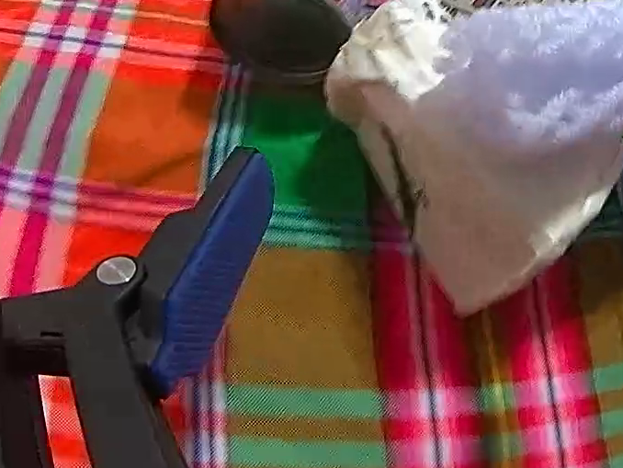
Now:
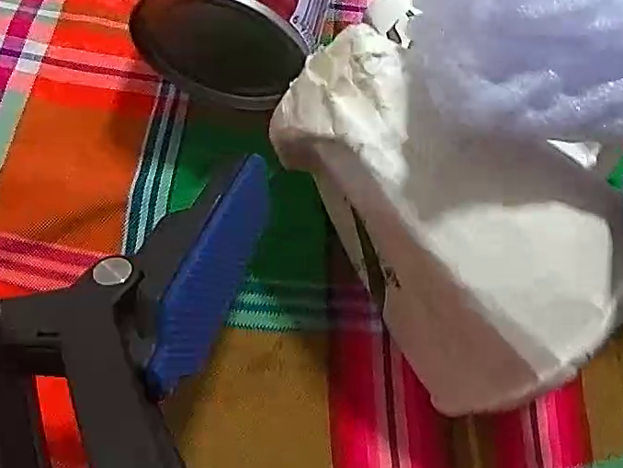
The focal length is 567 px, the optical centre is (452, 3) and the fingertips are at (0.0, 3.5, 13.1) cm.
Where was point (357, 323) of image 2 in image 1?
[393, 245]
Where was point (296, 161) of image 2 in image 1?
[344, 108]
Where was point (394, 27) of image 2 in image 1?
[420, 1]
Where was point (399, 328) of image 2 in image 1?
[427, 245]
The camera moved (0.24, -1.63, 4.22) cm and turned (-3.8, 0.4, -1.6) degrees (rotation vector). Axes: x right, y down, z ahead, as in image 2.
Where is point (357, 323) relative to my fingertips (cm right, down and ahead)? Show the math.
In image 1: (393, 245)
Lens distortion: too large to triangulate
Depth: about 12.0 cm
Right of the camera: about -2.3 cm
Down from the camera: about 7.7 cm
From the fingertips = (right, down, depth) - fingertips = (-2.3, 7.7, 12.0) - (0.0, 3.5, 13.1) = (-2.3, 4.2, -1.1) cm
If I closed now, would that point be between the fingertips? no
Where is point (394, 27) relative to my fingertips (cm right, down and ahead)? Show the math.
In image 1: (420, 1)
Lens distortion: small
With the camera's turn undone = (420, 1) rotated by (3.8, -0.4, 1.6) degrees = (417, -38)
Shift in y = -38 - 27 = -65 px
Pixels from centre = -38 - 3 = -41 px
Depth = (focal length * move down - pixels from centre * move ahead) / shift = (567 * (-1.63) - (-41) * 4.22) / (-65) = (-924.21 - (-173.02)) / (-65) = -751.19 / (-65) = 11.6 cm
Right of the camera = (x - centre x) * depth / focal length = (394 - 452) * 11.6 / 567 = -1.2 cm
Down from the camera = (y - centre y) * depth / focal length = (27 - 3) * 11.6 / 567 = 0.5 cm
From the fingertips = (right, down, depth) - fingertips = (-1.2, 0.5, 11.6) - (0.0, 3.5, 13.1) = (-1.2, -3.0, -1.5) cm
If I closed now, would that point be between the fingertips? no
